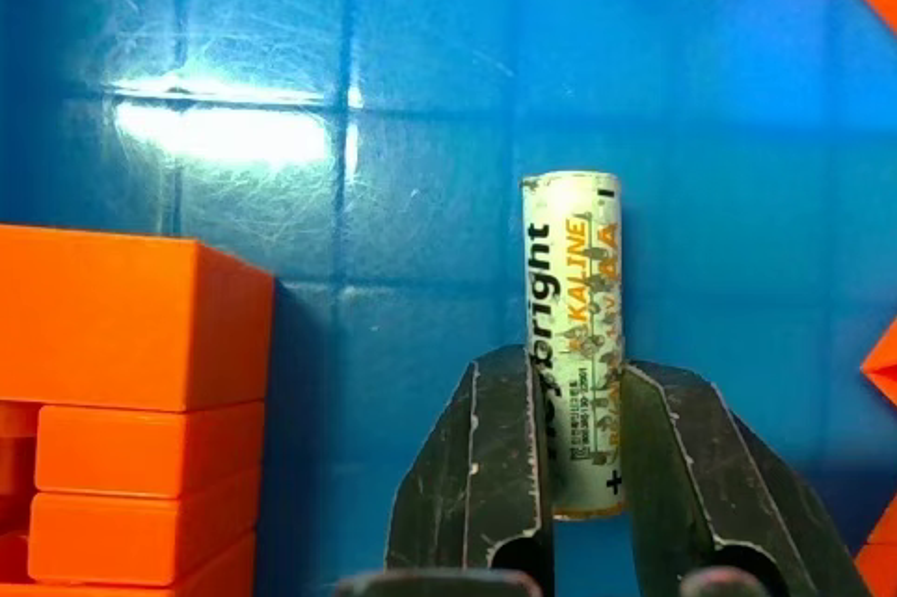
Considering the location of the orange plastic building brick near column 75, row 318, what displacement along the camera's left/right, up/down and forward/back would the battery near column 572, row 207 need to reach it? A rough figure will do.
left by 0.06 m, down by 0.02 m and back by 0.02 m
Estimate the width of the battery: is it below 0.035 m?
yes
